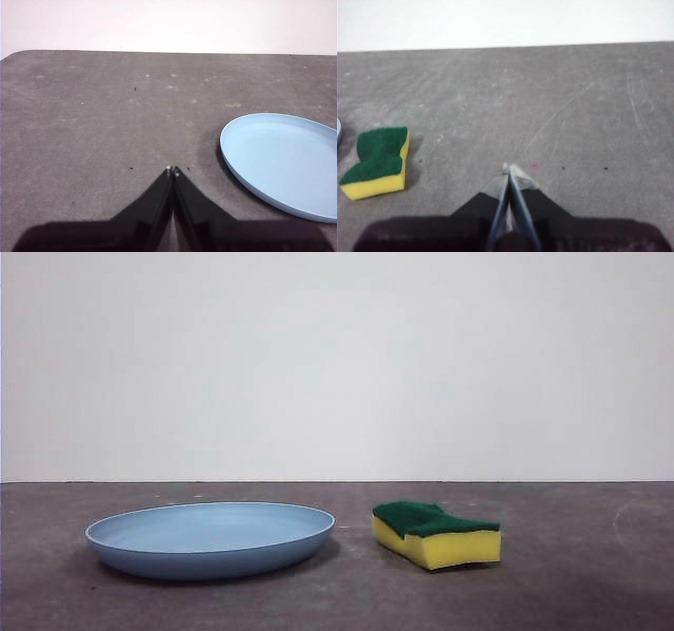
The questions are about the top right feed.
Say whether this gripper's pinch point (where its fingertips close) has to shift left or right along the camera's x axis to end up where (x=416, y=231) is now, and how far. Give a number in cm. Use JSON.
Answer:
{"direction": "left", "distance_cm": 2.1}

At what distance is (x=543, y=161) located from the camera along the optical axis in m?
0.32

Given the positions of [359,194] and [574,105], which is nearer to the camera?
[359,194]

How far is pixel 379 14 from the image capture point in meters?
0.72

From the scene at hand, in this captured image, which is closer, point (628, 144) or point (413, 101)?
point (628, 144)

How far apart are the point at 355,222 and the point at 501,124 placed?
23.5 cm

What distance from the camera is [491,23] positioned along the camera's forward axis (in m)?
0.71

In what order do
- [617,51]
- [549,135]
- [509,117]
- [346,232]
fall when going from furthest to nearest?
[617,51] > [509,117] > [549,135] > [346,232]

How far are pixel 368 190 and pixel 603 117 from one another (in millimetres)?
355

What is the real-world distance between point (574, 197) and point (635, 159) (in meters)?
0.11

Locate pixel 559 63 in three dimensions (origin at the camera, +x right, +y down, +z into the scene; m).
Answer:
(0.129, -0.158, 0.609)

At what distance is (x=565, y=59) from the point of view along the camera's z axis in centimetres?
63.2

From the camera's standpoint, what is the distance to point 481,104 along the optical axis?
0.46 m

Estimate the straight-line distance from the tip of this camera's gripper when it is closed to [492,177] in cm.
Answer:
17.7

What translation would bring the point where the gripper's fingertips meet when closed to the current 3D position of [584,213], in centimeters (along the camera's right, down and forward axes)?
(8.0, 6.9, 12.0)

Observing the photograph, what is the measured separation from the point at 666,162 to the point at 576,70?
12.52 inches

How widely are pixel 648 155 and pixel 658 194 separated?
0.219ft

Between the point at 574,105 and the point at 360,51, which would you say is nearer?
the point at 574,105

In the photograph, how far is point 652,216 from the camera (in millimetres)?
247

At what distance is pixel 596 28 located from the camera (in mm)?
697

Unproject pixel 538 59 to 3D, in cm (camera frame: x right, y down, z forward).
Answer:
(7.8, -17.9, 64.4)

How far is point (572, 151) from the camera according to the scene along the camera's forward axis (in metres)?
0.33

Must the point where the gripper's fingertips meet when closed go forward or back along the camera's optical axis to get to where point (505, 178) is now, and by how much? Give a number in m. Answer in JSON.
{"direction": "back", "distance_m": 0.022}

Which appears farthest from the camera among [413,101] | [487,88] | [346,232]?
[487,88]

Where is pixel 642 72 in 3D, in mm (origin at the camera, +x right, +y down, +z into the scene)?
(296, -118, 532)

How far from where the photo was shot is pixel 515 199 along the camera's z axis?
104mm

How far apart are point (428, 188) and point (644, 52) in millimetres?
636
